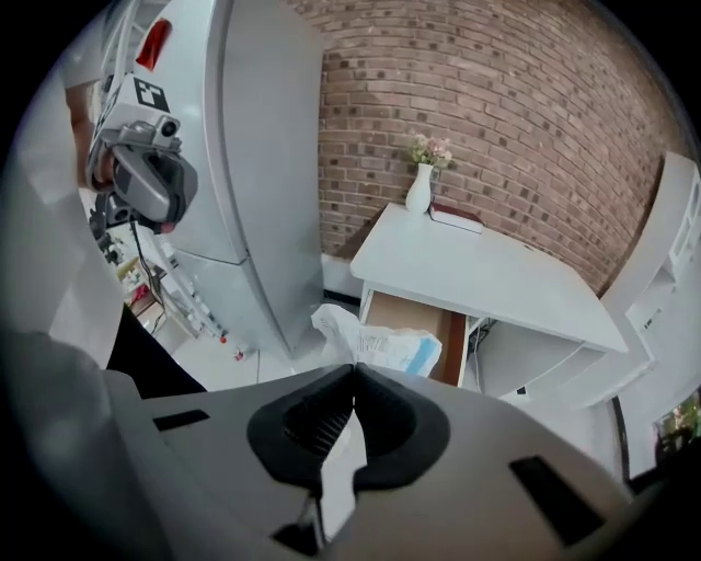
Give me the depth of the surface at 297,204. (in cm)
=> 71.7cm.
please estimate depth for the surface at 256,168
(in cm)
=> 42.5cm.
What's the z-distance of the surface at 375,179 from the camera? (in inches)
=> 32.3in.
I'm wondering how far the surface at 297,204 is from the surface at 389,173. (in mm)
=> 504mm.
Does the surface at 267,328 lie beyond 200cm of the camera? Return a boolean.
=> False
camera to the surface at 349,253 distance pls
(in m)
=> 1.197m.
